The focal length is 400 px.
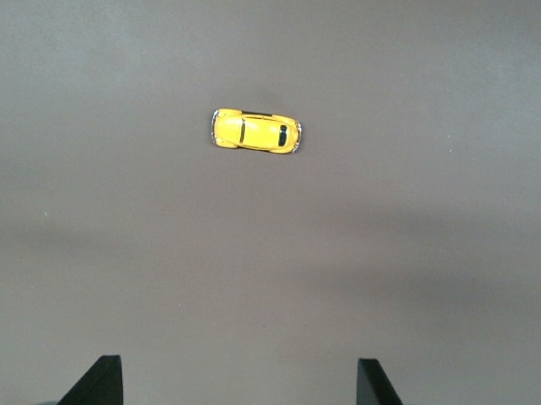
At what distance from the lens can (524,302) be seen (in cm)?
56.8

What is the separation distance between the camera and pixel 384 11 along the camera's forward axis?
1.618 ft

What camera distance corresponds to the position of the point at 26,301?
1.902 ft

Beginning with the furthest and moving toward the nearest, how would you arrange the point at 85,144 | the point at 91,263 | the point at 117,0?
the point at 91,263 → the point at 85,144 → the point at 117,0

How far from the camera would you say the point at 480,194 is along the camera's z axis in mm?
538

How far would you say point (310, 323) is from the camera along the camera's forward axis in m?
0.581

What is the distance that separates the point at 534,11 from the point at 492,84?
0.091m

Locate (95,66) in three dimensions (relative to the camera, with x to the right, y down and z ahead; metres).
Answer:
(-0.221, -0.172, 0.511)

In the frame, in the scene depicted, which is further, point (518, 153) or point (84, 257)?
point (84, 257)

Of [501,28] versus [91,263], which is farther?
[91,263]

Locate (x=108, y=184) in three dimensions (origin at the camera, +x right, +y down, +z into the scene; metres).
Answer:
(-0.220, -0.024, 0.542)

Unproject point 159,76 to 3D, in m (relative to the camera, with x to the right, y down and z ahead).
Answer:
(-0.140, -0.159, 0.513)

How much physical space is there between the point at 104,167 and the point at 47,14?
0.196 m

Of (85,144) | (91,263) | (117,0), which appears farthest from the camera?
(91,263)

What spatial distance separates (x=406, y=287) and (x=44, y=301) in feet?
1.730

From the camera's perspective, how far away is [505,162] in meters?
0.529

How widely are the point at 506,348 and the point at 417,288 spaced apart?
17.1 cm

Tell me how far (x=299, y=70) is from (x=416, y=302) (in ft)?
1.183

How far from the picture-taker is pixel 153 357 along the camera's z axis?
1.958 ft

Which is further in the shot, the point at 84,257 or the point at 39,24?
the point at 84,257

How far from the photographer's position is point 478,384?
0.597 m

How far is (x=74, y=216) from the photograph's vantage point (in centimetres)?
55.2

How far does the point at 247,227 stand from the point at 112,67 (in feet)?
0.883
